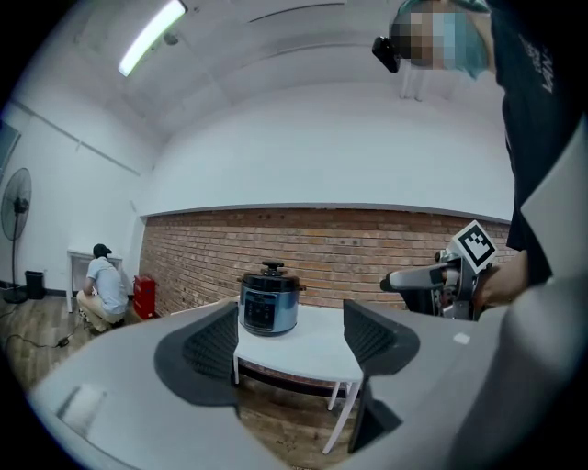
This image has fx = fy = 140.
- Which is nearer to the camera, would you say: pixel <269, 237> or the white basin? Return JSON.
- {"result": null}
- Is there a cooker in this image? Return JSON.
- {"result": true}
